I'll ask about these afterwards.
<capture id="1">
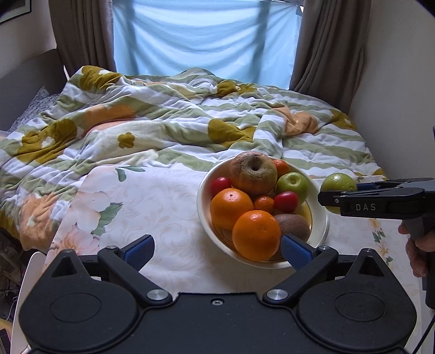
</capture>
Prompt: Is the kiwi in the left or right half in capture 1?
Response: right

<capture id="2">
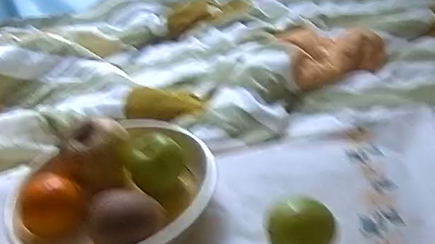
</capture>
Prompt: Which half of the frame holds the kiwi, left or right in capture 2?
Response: left

